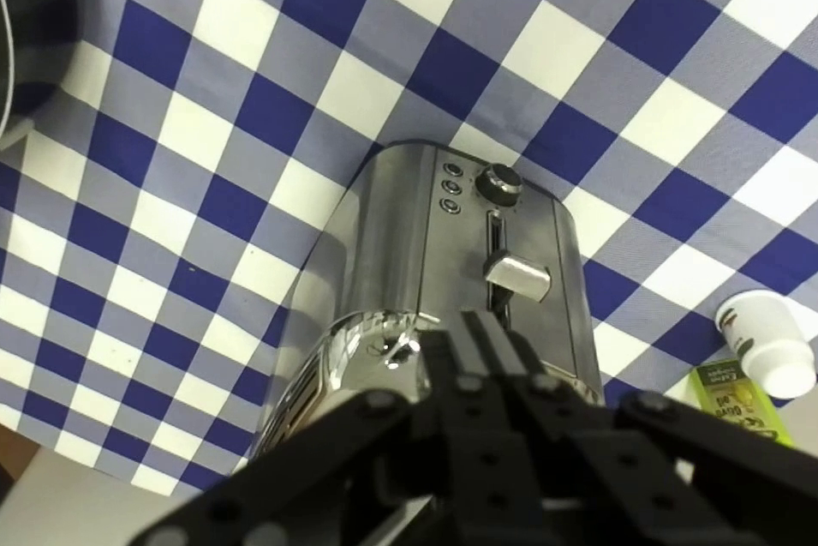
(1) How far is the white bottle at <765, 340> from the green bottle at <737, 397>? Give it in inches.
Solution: 2.4 in.
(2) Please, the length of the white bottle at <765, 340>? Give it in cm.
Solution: 7.7 cm.
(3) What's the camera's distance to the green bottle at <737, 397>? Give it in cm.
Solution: 45.2 cm.
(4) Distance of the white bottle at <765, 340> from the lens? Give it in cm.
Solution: 41.1 cm.
